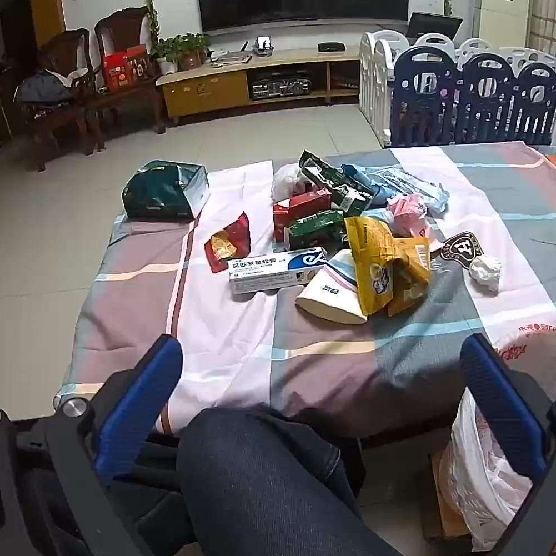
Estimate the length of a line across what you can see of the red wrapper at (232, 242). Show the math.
Physical span ~ 8.0 cm
Opposite edges: (207, 261), (249, 231)
Span in pixels = sqrt((249 - 207)**2 + (261 - 231)**2) = 52 px
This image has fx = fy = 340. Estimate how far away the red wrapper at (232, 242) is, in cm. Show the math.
Distance from the camera = focal length * physical span / span in pixels = 340 * 8.0 / 52 = 52.3 cm
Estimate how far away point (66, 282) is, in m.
1.174
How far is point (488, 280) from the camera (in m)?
0.429
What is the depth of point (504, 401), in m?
0.074
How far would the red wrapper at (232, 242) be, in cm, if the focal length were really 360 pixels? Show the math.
Distance from the camera = focal length * physical span / span in pixels = 360 * 8.0 / 52 = 55.4 cm
